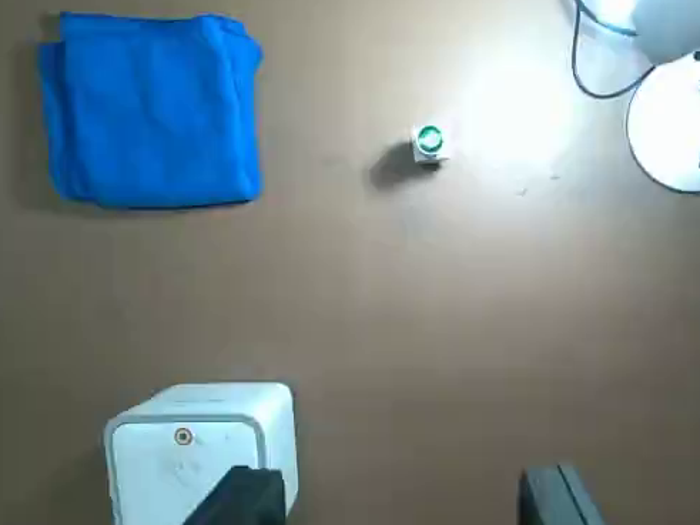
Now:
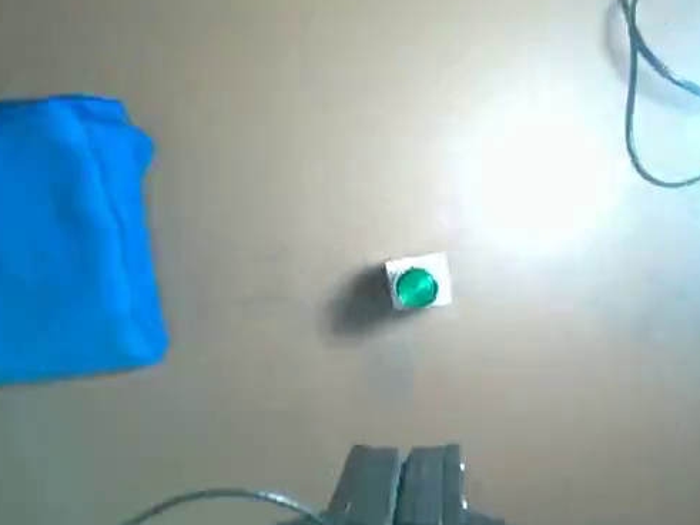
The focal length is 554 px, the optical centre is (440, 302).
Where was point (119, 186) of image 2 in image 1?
[239, 76]
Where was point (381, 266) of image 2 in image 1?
[406, 137]
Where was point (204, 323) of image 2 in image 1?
[285, 176]
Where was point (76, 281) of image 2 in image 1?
[208, 136]
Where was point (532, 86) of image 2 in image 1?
[511, 25]
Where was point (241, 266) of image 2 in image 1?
[312, 138]
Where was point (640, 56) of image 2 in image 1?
[581, 9]
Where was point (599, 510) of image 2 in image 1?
[546, 322]
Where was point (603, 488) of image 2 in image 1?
[550, 307]
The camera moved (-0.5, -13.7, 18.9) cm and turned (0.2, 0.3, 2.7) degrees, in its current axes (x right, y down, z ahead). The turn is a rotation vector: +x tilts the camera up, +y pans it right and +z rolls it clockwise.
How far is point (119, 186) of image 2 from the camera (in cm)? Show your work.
Match in image 1: (239, 76)
Lens distortion: small
Corrected for the turn = (239, 76) rotated by (-0.2, -0.3, -2.7) degrees = (226, 88)
Shift in x = 226 - 119 = 107 px
Pixels from centre = 226 - 440 = -214 px
Depth = (focal length * move right - pixels from centre * move ahead) / shift = (554 * (-0.5) - (-214) * 18.9) / 107 = (-277 - (-4044.6)) / 107 = 3767.6 / 107 = 35.2 cm
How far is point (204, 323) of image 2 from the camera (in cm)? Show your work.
Match in image 1: (285, 176)
Lens distortion: small
Corrected for the turn = (285, 176) rotated by (-0.2, -0.3, -2.7) degrees = (276, 185)
Shift in y = 185 - 323 = -138 px
Pixels from centre = 185 - 302 = -117 px
Depth = (focal length * move down - pixels from centre * move ahead) / shift = (554 * (-13.7) - (-117) * 18.9) / (-138) = (-7589.8 - (-2211.3)) / (-138) = -5378.5 / (-138) = 39.0 cm
